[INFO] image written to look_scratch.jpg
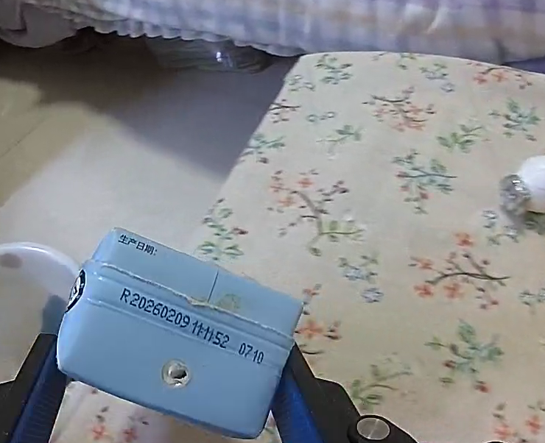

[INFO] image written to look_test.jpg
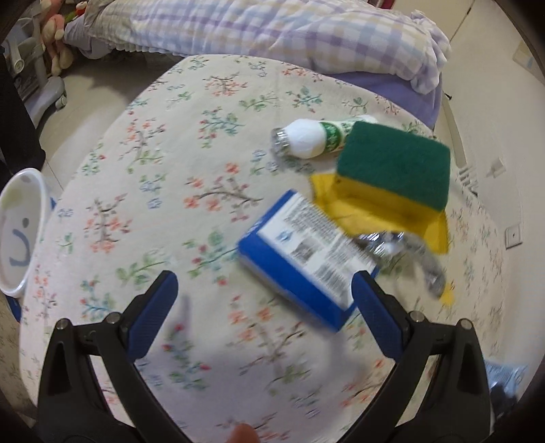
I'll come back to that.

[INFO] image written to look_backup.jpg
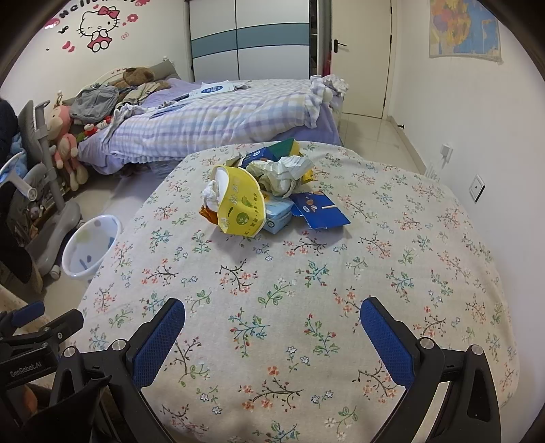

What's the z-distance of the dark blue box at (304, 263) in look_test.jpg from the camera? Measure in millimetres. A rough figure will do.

127 mm.

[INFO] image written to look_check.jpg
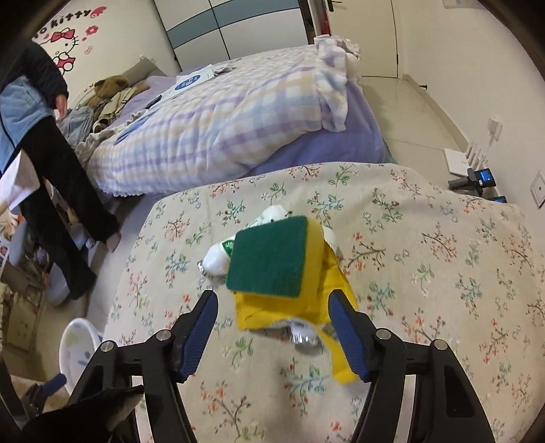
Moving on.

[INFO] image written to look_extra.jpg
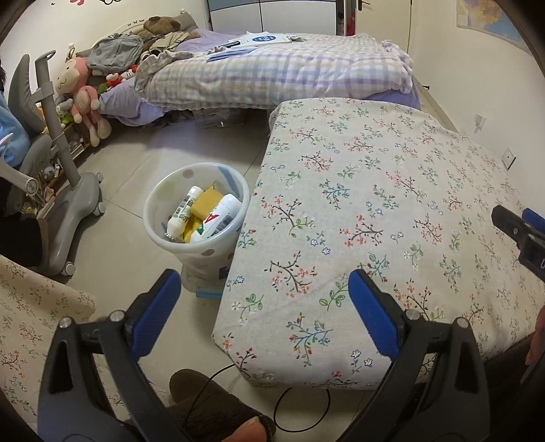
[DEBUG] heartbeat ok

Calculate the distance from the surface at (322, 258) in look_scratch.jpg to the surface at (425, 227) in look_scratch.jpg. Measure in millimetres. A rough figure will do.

69 mm.

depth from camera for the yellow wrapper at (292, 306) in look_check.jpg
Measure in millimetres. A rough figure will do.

158 mm.

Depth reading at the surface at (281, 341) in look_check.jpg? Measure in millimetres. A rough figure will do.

185 mm.

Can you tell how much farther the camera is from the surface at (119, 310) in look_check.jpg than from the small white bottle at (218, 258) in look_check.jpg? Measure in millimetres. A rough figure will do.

35 mm.

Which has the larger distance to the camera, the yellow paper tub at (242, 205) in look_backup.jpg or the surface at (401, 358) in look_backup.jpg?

The yellow paper tub at (242, 205) in look_backup.jpg.

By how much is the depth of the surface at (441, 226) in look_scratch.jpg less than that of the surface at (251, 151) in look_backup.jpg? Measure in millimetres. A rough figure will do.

220 mm.

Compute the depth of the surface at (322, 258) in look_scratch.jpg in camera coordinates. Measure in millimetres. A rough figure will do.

271 mm.

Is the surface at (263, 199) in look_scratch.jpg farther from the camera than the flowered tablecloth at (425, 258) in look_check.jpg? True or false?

True.

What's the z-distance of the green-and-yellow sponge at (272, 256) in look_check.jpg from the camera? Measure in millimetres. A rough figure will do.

157 mm.

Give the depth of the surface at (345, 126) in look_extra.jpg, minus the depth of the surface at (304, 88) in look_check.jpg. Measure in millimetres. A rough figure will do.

175 mm.

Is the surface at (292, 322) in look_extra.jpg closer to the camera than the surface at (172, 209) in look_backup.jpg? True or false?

True.

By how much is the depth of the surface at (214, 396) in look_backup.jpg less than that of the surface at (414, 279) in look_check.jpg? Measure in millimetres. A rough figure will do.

26 mm.

